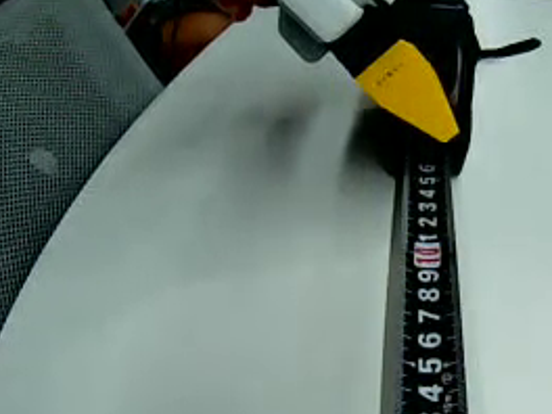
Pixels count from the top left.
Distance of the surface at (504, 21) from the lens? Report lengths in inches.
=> 15.8 inches
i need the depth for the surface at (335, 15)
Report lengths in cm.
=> 19.1 centimetres
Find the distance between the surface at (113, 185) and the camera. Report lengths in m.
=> 0.291 metres
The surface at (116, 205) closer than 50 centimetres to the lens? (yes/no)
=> Yes
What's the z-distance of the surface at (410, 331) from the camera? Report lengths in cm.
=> 13.4 centimetres
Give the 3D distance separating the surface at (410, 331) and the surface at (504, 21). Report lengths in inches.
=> 16.1 inches
